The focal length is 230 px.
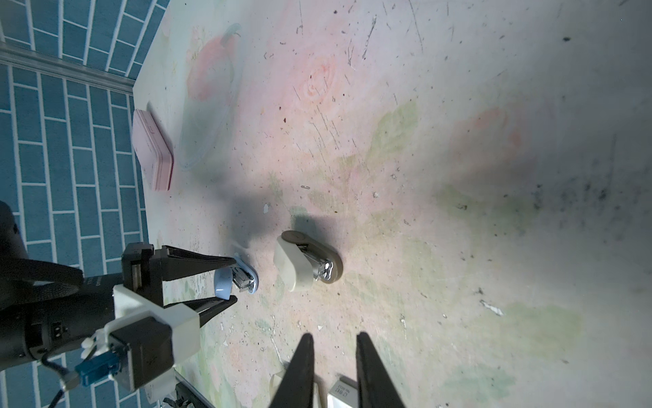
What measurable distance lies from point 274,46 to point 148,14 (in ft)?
1.533

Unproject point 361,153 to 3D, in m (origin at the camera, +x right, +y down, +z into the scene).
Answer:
(0.025, -0.045, 0.185)

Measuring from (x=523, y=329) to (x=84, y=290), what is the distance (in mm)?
309

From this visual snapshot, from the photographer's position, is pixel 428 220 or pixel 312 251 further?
pixel 312 251

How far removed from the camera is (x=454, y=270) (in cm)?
14.7

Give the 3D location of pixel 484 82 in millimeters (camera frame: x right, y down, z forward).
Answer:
(87, -70, 132)

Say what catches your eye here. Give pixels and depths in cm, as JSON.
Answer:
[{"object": "blue stapler", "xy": [243, 279], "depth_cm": 28.7}]

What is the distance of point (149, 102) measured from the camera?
0.549 m

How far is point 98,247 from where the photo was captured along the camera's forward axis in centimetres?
59.8

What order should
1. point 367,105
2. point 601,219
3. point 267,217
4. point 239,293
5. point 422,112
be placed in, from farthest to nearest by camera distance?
point 239,293, point 267,217, point 367,105, point 422,112, point 601,219

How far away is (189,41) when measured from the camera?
383 millimetres

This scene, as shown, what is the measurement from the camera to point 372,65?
6.89 inches

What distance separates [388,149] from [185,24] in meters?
0.444

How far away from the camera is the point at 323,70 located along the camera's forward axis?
0.205 m

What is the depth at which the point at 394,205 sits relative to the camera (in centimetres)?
17.0

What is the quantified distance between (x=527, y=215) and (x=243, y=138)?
0.957 feet

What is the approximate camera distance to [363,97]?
182mm

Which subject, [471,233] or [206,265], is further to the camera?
[206,265]
